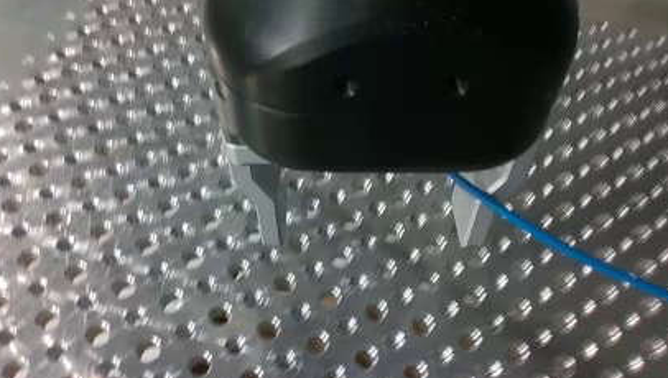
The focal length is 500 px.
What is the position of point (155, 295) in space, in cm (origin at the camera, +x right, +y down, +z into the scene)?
(-7.1, 4.2, 19.9)

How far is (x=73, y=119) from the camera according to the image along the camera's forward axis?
244 mm

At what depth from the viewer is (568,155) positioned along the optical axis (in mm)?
273

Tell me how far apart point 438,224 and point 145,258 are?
13.1 centimetres

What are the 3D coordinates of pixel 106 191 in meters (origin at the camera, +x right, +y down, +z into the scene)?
(-0.101, 0.001, 0.223)

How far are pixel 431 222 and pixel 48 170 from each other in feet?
0.578

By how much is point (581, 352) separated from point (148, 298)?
0.590 ft

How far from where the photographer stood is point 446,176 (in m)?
0.253

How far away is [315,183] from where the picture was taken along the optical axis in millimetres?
240

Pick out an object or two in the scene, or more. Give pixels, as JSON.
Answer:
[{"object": "blue cable", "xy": [560, 248]}]

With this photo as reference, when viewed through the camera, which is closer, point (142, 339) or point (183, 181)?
point (142, 339)

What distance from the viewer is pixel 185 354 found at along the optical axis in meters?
0.188

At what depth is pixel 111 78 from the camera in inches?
10.35

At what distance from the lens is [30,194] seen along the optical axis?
0.714 feet

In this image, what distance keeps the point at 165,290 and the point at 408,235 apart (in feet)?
0.355

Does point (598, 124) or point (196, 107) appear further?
point (598, 124)

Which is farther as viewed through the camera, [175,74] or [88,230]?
[175,74]

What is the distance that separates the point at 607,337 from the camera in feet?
0.701
